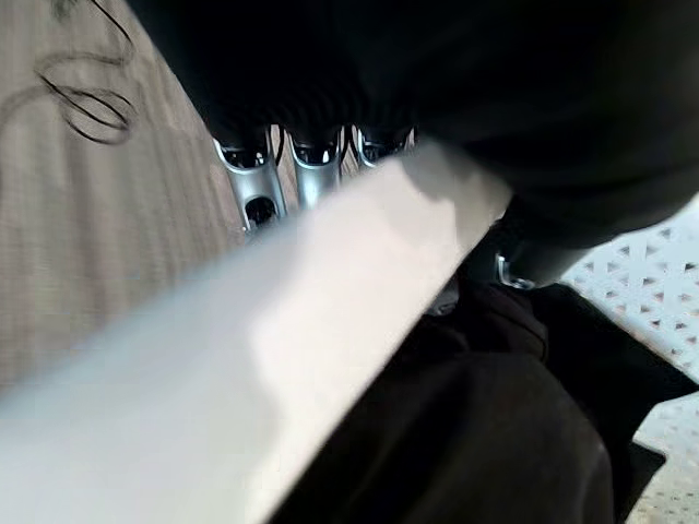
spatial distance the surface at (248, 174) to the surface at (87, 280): 61.1 cm
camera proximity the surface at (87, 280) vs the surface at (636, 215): the surface at (636, 215)
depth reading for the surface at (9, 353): 46.4 cm
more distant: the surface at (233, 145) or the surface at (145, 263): the surface at (145, 263)
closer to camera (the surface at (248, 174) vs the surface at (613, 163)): the surface at (613, 163)
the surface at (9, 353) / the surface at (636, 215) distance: 67.4 cm
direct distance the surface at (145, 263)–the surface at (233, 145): 63.7 cm
